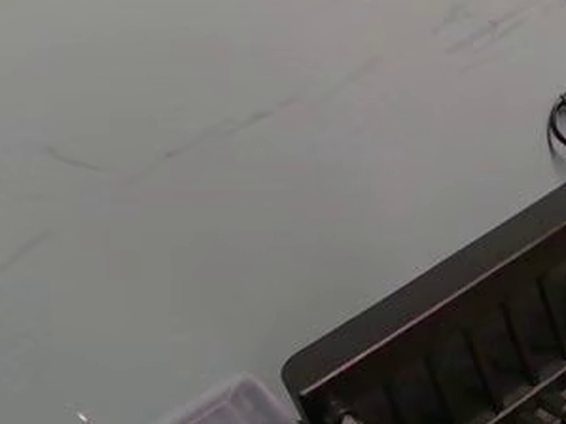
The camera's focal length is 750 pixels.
**Depth reading at the surface at (430, 256)? I need it in centimeters. Reply in plain English.**
The camera's distance to the surface at (430, 256) comes out to 48.7 cm.

**distance from camera to the surface at (317, 294)? I need it in centimeters. Reply in plain English.**
The camera depth at the surface at (317, 294) is 46.2 cm.

**How far does the surface at (247, 252) lie from the point of view of this shot? I need it in centimeters. Reply in plain English.**
The depth of the surface at (247, 252) is 43.5 cm.

**Find the distance between the surface at (247, 252) and the surface at (389, 385). I need it in centimeters. Reply in plain English.**
From the surface at (247, 252) to the surface at (389, 385) it is 10.8 cm.

